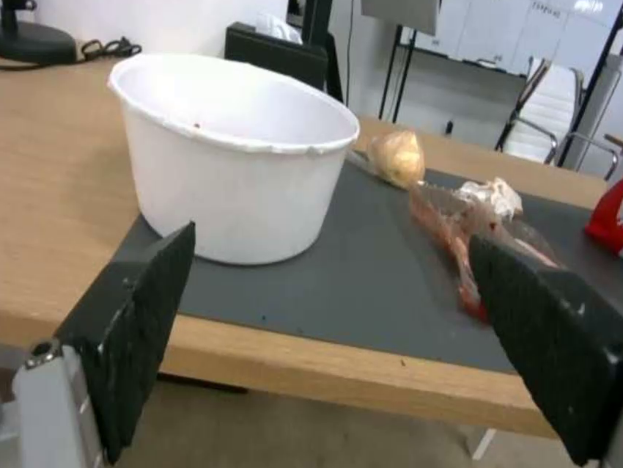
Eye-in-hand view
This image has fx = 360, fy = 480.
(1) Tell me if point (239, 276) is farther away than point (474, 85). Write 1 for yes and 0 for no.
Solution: 0
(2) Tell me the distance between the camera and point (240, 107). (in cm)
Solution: 44.3 centimeters
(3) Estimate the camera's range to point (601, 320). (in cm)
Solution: 8.1 centimeters
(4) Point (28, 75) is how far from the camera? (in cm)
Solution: 55.9 centimeters
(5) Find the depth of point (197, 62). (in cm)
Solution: 42.3 centimeters
